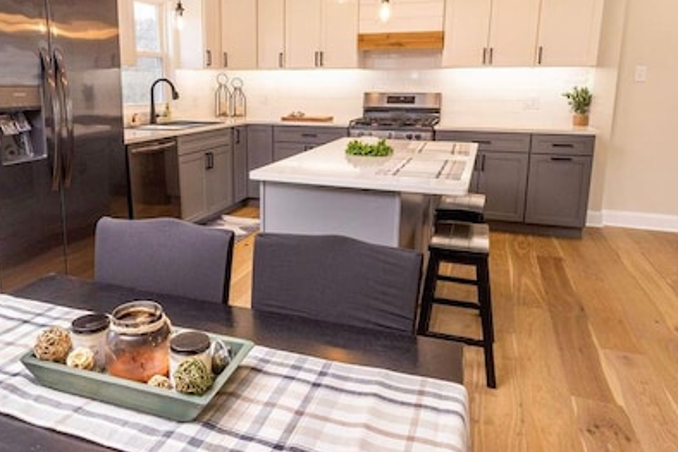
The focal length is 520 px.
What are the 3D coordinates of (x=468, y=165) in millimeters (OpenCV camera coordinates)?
(601, -293, 2511)

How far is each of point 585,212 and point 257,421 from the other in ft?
13.7

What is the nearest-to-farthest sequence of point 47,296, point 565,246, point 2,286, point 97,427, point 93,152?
point 97,427 → point 47,296 → point 2,286 → point 93,152 → point 565,246

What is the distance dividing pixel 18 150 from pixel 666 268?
4.18 metres

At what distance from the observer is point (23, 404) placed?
0.87 m

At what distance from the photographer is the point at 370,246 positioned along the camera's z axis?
1.31m

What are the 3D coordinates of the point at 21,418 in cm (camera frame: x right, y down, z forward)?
(-53, 32, 84)

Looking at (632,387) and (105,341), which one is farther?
(632,387)

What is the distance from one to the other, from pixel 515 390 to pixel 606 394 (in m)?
0.38

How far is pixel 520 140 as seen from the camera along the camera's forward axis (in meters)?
4.42

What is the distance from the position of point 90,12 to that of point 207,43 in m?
2.15

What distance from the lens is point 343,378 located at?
1.02m

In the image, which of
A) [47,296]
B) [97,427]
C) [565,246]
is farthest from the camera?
[565,246]

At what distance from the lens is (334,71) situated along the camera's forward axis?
5.31 metres

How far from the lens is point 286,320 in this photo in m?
1.26

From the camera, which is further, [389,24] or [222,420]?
[389,24]

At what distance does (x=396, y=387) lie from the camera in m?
1.01

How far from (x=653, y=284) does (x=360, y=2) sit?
10.7 ft

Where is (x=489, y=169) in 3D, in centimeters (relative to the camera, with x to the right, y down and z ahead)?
(126, -50, 455)

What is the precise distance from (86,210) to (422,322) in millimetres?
1898

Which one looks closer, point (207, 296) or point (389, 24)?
point (207, 296)

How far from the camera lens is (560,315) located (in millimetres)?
3121

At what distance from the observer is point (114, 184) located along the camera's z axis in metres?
2.98
